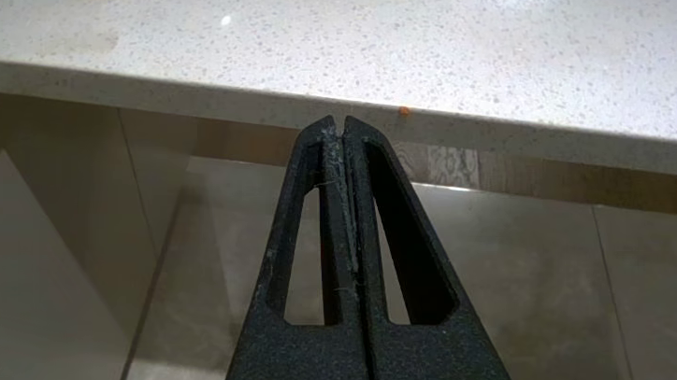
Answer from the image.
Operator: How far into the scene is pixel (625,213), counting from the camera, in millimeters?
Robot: 1547
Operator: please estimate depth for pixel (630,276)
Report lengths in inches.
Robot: 56.3
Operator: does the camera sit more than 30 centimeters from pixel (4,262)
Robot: yes
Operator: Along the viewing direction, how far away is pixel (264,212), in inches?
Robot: 56.3
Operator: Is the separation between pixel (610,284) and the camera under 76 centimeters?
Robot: no
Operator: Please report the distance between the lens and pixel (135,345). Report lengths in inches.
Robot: 47.7
